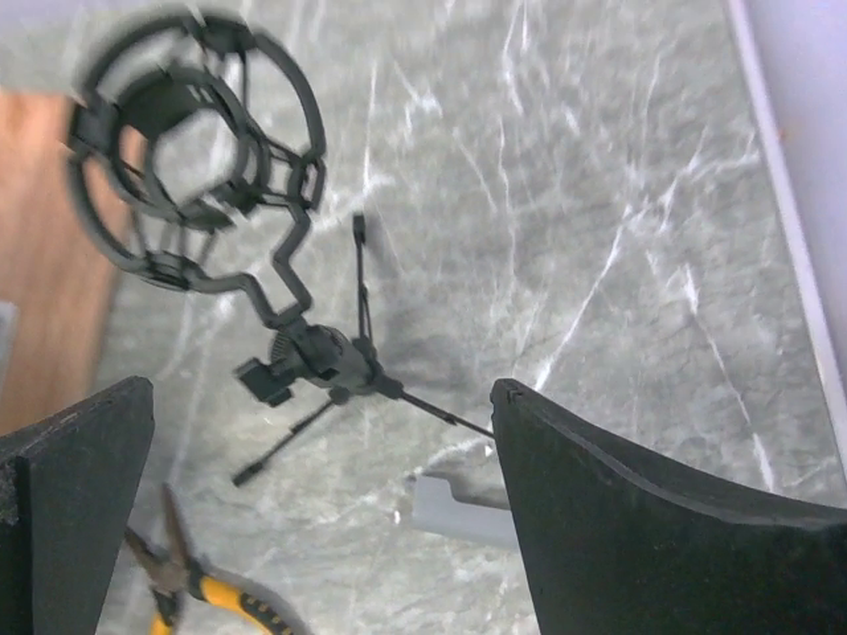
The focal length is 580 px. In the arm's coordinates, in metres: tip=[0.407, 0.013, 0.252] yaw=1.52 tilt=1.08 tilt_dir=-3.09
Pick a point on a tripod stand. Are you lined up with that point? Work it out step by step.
Tripod stand: pixel (299, 351)
Where the gripper would land, going straight down: (403, 413)
Error right in the picture ≈ -0.022 m
Error up in the picture ≈ 0.018 m
Picture right, in the arm's axes = (cos(yaw), sin(yaw)) = (cos(1.52), sin(1.52)) = (0.051, 0.999)
Picture up, in the arm's axes = (-sin(yaw), cos(yaw)) = (-0.999, 0.051)
Move = error right × picture right + error up × picture up = -0.022 × (0.051, 0.999) + 0.018 × (-0.999, 0.051) = (-0.019, -0.021) m
Goal = tip + move = (0.407, 0.013) + (-0.019, -0.021) = (0.388, -0.008) m
Distance to move = √((-0.019)² + (-0.021)²) = 0.028 m
Lined up (within 0.02 m)? 0.028 ≥ 0.02, so no
